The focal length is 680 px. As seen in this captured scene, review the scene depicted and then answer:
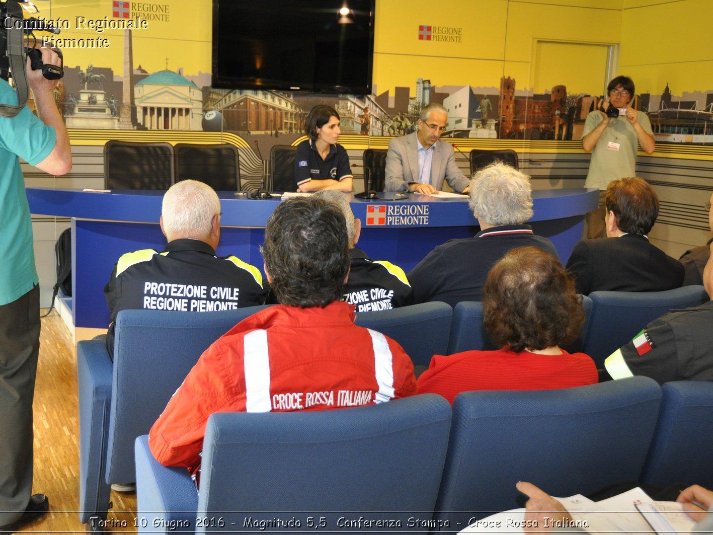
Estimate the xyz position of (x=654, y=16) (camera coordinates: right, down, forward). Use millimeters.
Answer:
(3073, -2592, 7067)

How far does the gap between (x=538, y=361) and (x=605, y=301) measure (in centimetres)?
74

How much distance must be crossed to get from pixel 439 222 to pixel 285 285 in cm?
284

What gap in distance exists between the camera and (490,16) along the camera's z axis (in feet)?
21.9

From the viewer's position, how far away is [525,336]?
165cm

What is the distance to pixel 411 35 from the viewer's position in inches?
251

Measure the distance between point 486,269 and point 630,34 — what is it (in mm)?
5960

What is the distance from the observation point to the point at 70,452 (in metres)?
2.83

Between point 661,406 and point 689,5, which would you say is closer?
point 661,406

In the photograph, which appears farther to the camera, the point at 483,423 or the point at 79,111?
the point at 79,111

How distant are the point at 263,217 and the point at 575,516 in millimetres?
2924

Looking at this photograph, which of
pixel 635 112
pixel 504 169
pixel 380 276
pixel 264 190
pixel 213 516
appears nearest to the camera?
pixel 213 516

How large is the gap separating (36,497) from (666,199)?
656 centimetres

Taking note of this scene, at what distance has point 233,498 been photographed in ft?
3.78

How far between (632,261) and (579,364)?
127 centimetres

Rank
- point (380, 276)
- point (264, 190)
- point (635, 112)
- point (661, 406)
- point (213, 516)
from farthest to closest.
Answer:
1. point (635, 112)
2. point (264, 190)
3. point (380, 276)
4. point (661, 406)
5. point (213, 516)

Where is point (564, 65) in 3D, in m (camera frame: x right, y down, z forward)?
(2.19, -2.12, 7.18)

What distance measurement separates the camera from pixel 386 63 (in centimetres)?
632

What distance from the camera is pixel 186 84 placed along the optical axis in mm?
5642

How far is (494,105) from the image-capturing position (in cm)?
681

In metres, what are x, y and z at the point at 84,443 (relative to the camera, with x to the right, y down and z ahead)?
(-0.88, 0.57, 2.18)

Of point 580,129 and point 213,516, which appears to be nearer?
point 213,516

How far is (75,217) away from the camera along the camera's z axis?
3.83 metres
